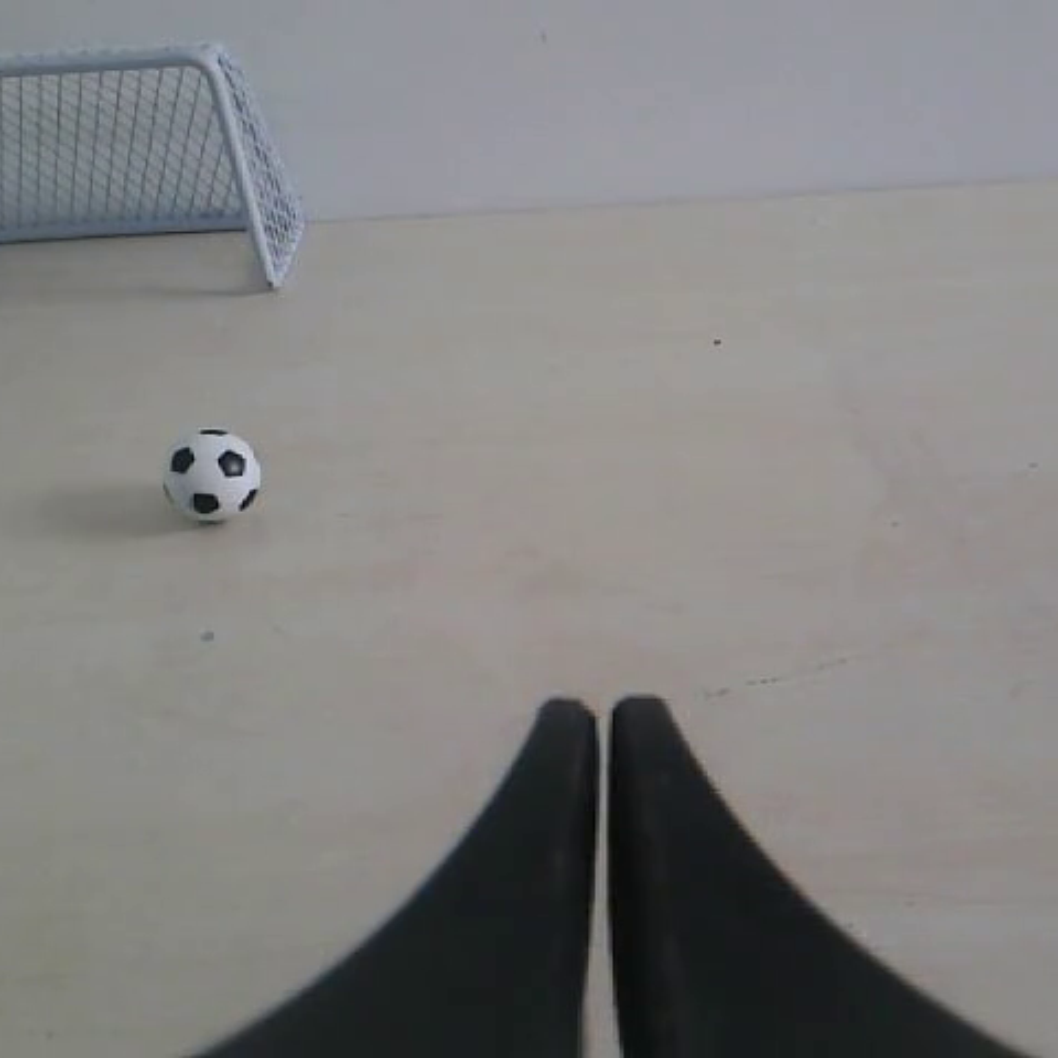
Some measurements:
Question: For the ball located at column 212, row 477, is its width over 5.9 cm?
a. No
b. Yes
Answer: a. No

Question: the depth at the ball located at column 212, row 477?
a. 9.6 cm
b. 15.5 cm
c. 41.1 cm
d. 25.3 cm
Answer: c. 41.1 cm

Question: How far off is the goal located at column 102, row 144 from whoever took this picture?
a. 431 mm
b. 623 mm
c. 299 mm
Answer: b. 623 mm

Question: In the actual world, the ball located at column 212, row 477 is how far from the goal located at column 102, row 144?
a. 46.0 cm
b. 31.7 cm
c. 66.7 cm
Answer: b. 31.7 cm

